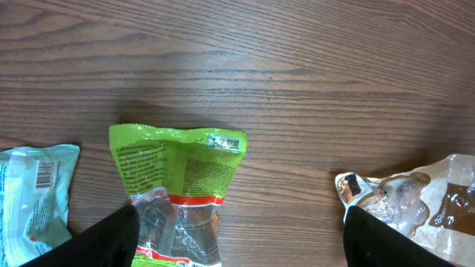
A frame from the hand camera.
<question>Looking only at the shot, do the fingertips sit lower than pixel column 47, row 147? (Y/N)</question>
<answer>Y</answer>
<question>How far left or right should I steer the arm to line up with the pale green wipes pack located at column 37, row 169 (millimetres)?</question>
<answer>185 millimetres left</answer>
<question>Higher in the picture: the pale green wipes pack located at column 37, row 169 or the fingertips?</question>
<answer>the pale green wipes pack located at column 37, row 169</answer>
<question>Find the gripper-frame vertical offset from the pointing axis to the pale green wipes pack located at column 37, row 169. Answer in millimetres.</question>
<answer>54 millimetres down</answer>
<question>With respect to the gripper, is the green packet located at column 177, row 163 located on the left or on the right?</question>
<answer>left</answer>
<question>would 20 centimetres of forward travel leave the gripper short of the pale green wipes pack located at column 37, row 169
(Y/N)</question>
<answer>N</answer>
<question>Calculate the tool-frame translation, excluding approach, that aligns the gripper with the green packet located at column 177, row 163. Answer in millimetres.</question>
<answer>61 millimetres left, 61 millimetres down</answer>
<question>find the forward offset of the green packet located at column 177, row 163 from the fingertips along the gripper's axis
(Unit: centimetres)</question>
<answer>around 13.4 centimetres</answer>
